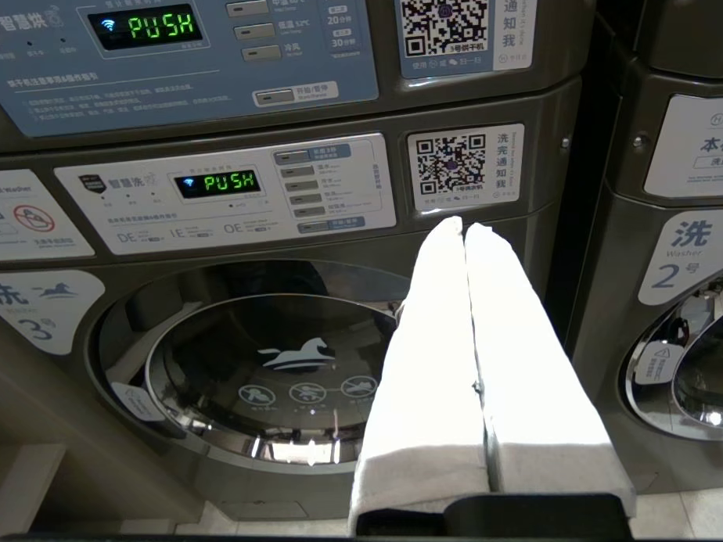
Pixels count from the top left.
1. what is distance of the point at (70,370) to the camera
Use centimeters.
About 74 cm
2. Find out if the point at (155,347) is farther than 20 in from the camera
Yes
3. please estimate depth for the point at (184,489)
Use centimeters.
About 113 cm
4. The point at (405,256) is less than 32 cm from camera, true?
No
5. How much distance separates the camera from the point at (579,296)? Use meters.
About 0.65 m
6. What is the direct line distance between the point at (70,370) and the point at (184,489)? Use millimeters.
About 516 mm
